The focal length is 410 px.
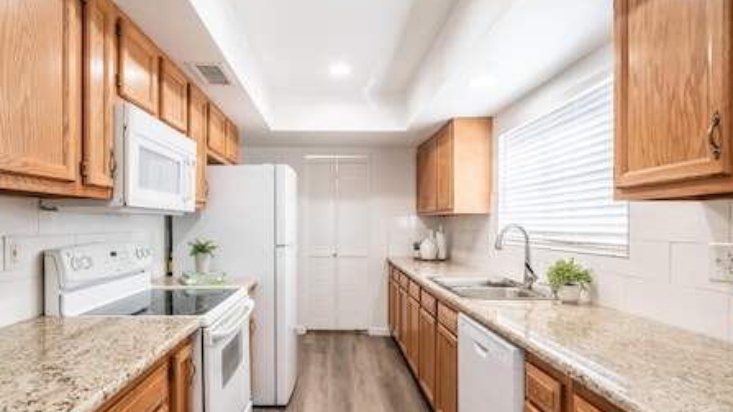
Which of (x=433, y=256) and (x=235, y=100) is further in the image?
(x=433, y=256)

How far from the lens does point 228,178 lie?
2811 millimetres

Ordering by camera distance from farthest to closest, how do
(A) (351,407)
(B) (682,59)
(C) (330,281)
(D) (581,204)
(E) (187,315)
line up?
(C) (330,281) > (A) (351,407) > (D) (581,204) > (E) (187,315) > (B) (682,59)

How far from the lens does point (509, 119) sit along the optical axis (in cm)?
320

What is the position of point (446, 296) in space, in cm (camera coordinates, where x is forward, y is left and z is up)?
(226, -42, -50)

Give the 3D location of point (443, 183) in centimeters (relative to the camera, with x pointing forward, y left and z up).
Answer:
(372, -66, 19)

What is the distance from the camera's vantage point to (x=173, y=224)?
2.80m

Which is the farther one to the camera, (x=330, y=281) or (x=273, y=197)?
(x=330, y=281)

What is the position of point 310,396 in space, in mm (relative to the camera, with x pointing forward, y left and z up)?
(2937, 426, -1415)

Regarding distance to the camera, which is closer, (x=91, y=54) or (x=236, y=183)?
(x=91, y=54)

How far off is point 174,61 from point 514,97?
7.19 ft

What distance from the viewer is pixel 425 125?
3.72m

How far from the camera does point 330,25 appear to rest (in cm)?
260

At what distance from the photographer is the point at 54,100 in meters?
1.23

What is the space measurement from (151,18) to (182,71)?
62 centimetres

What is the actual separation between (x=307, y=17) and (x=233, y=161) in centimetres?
155

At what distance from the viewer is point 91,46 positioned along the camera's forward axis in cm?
141

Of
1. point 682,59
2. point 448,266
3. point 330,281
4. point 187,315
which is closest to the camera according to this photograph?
point 682,59

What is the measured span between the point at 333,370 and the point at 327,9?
9.13ft

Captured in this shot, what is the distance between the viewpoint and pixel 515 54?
2.19 meters

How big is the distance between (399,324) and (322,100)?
2255mm

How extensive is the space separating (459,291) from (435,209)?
1.50m

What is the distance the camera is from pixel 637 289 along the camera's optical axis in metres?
1.84
